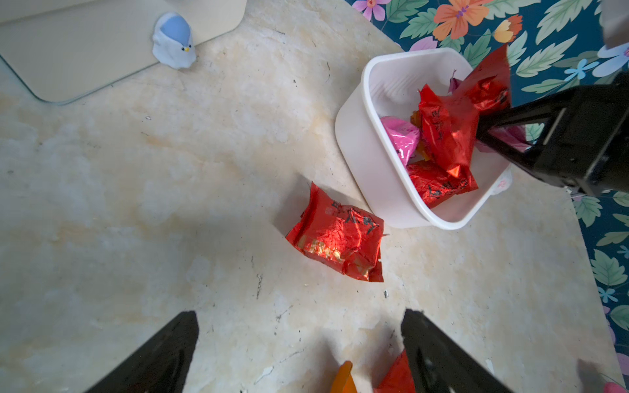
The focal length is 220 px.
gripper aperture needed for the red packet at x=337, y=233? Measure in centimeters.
7.0 centimeters

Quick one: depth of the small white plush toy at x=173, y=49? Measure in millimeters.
154 millimeters

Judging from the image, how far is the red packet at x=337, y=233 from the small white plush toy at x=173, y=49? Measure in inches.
6.8 inches

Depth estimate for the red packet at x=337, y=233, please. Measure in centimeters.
17.2 centimeters

